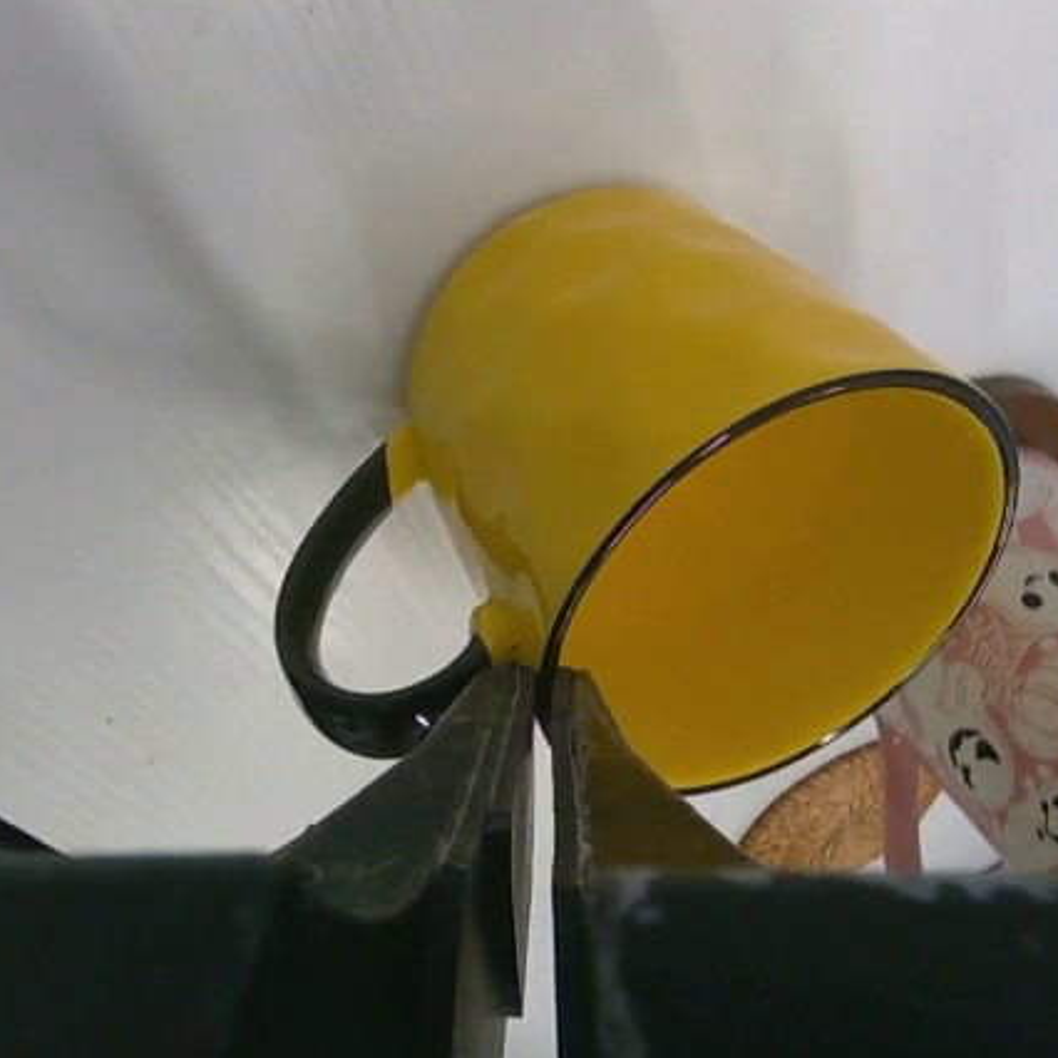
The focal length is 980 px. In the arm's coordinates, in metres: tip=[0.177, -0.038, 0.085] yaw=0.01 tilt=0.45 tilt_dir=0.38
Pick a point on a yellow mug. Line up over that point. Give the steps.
Yellow mug: at (728, 505)
Spot straight below the gripper: (455, 503)
Offset right in the image ≈ 0.056 m
Offset up in the image ≈ -0.014 m
Image right, in the arm's axes = (cos(yaw), sin(yaw)) = (cos(0.01), sin(0.01)) = (1.000, 0.010)
Image up, in the arm's axes = (-sin(yaw), cos(yaw)) = (-0.010, 1.000)
Move = offset right × image right + offset up × image up = 0.056 × (1.000, 0.010) + (-0.014) × (-0.010, 1.000) = (0.056, -0.013) m
New position = tip + move = (0.177, -0.038) + (0.056, -0.013) = (0.233, -0.051) m
Distance to move = √(0.056² + (-0.013)²) = 0.057 m
Lined up before moving (within 0.02 m)? 0.057 ≥ 0.02, so no
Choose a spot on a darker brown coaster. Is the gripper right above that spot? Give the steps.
Darker brown coaster: at (823, 825)
Spot straight below the gripper: (455, 503)
Offset right in the image ≈ 0.154 m
Offset up in the image ≈ -0.247 m
Image right, in the arm's axes = (cos(yaw), sin(yaw)) = (cos(0.01), sin(0.01)) = (1.000, 0.010)
Image up, in the arm's axes = (-sin(yaw), cos(yaw)) = (-0.010, 1.000)
Move = offset right × image right + offset up × image up = 0.154 × (1.000, 0.010) + (-0.247) × (-0.010, 1.000) = (0.156, -0.245) m
New position = tip + move = (0.177, -0.038) + (0.156, -0.245) = (0.333, -0.283) m
Distance to move = √(0.156² + (-0.245)²) = 0.290 m
Lined up (within 0.02 m)? 0.290 ≥ 0.02, so no
